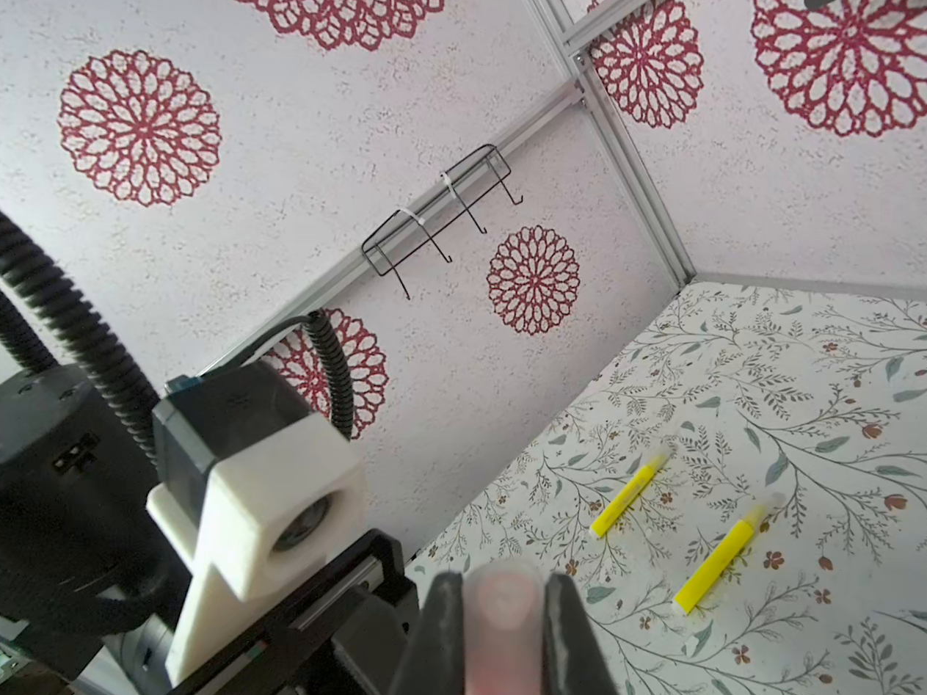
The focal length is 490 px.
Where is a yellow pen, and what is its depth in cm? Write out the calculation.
Pixel: (658, 457)
Endpoints: (594, 533), (667, 448)
Size in the image = √((667 − 594)² + (533 − 448)²) = 112 px
Actual size ≈ 12.9 cm
Depth = focal length × actual size ÷ size in the image = 490 × 12.9 ÷ 112 = 56.4 cm
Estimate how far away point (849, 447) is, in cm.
45.9
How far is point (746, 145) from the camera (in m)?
0.646
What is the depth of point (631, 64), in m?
0.718
